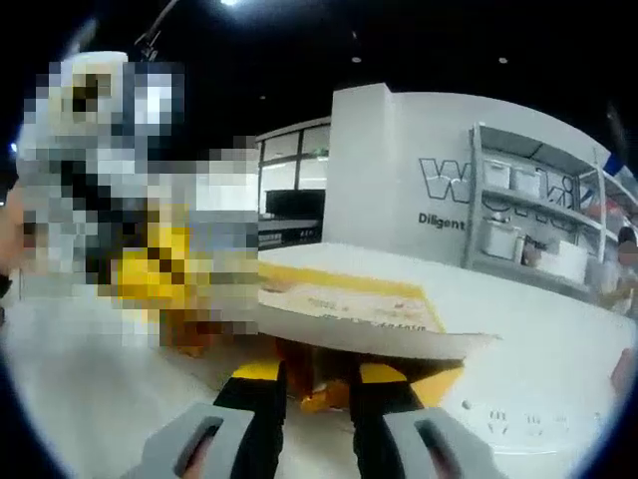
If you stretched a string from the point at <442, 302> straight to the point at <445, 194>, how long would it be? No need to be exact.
225 cm
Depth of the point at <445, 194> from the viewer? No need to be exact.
198 cm
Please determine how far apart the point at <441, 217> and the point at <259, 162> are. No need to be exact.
332 cm
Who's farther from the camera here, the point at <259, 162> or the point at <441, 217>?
the point at <259, 162>
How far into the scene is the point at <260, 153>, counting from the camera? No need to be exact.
359 cm
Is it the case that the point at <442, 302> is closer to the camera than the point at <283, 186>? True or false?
true
